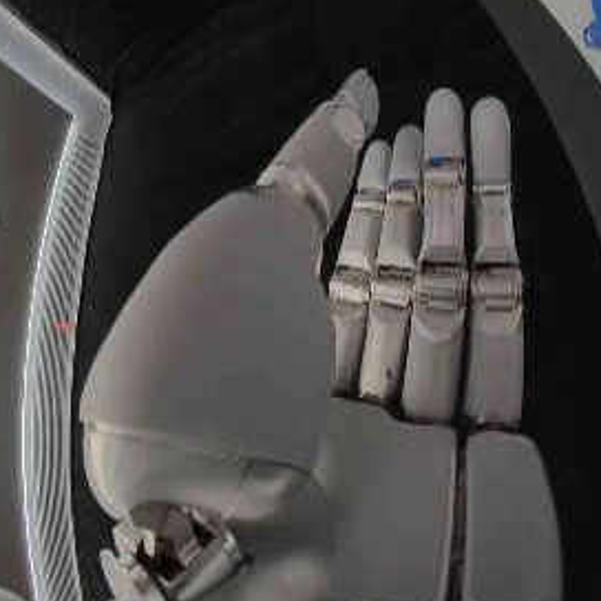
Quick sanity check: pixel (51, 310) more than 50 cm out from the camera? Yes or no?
Yes
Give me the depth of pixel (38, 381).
Roughly 97.3 cm.
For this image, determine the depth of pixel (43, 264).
Close to 101.4 cm.
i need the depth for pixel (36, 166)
About 97.4 cm.
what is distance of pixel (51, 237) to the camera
105.2 cm, roughly.
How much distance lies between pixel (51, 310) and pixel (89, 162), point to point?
About 61.7 cm apart.
